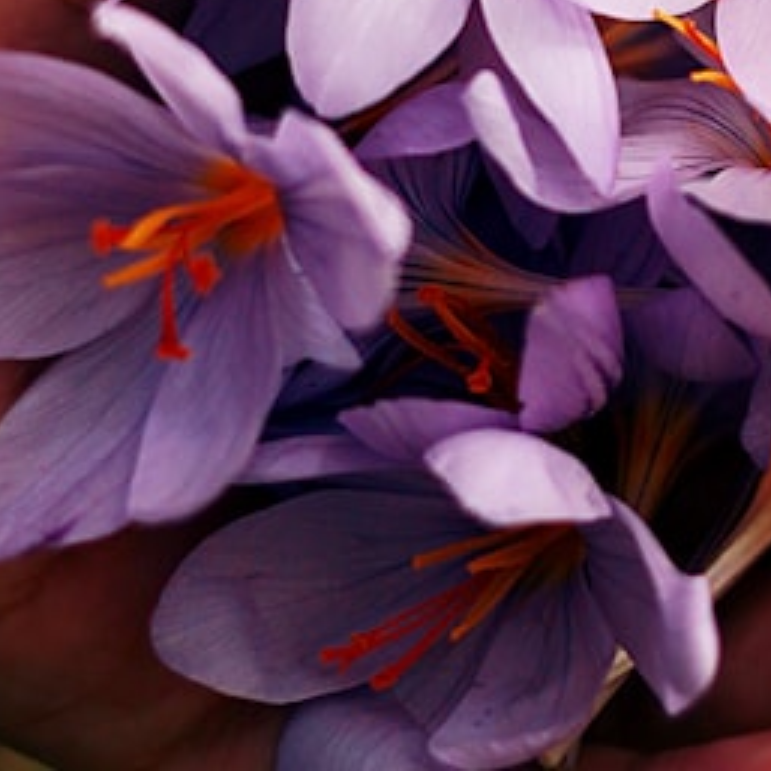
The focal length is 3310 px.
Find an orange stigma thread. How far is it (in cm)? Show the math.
Pixel: (463, 598)
Edge pixels: (337, 670), (574, 529)
Size in the image = √((574 − 337)² + (670 − 529)²) = 276 px
Real size ≈ 2.4 cm
Depth = focal length × real size ÷ size in the image = 3310 × 2.4 ÷ 276 = 28.8 cm
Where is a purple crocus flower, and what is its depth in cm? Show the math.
Pixel: (127, 268)
Edge pixels: (7, 52), (235, 472)
Size in the image = √((235 − 7)² + (472 − 52)²) = 478 px
Real size ≈ 4.0 cm
Depth = focal length × real size ÷ size in the image = 3310 × 4.0 ÷ 478 = 27.7 cm
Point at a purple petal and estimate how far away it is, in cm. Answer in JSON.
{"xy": [10, 121], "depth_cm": 27.1}
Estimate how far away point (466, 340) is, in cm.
28.9
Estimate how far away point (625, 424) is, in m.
0.30
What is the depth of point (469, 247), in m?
0.30
